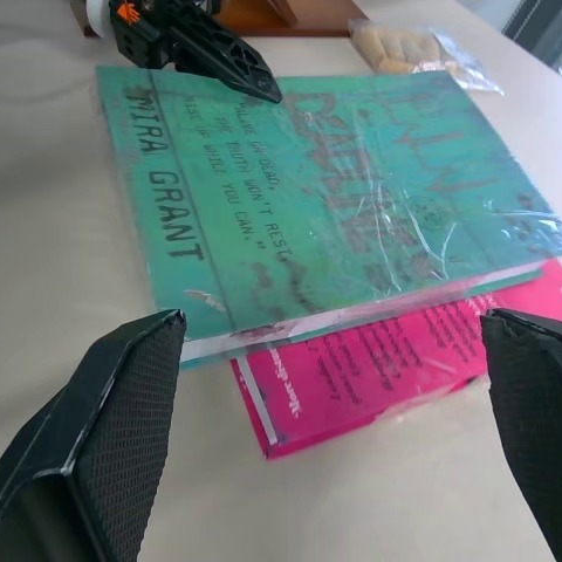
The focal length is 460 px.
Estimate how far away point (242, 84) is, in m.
0.258
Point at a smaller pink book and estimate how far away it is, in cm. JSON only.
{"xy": [312, 391], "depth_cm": 21.1}
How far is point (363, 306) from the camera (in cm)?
20.5
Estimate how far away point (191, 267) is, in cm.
18.8
